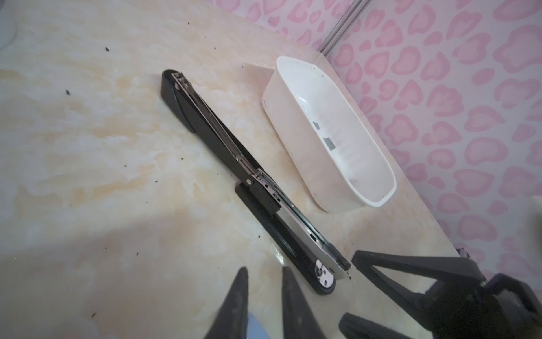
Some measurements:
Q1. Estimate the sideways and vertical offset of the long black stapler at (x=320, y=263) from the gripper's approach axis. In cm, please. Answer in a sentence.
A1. Aligning the claw with the long black stapler at (x=320, y=263) in the end effector's frame takes 6.7cm right and 9.9cm down.

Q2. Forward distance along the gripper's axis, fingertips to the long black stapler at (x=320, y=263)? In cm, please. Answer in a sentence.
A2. Along the gripper's pointing direction, the long black stapler at (x=320, y=263) lies ahead of the fingertips by 8.6cm.

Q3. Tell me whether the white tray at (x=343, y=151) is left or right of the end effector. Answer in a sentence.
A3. Relative to the gripper, the white tray at (x=343, y=151) is on the right.

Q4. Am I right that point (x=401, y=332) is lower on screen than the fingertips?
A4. Yes.

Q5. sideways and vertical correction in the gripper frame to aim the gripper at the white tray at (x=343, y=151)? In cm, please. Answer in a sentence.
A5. The in-plane displacement from the gripper axis to the white tray at (x=343, y=151) amounts to 16.1cm right and 5.0cm down.

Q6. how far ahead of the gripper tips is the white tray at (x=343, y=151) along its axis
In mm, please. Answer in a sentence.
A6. Ignoring sideways offset, the white tray at (x=343, y=151) is ahead of the fingertips along the approach axis by 285mm.

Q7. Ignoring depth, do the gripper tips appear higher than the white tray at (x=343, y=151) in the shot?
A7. No.

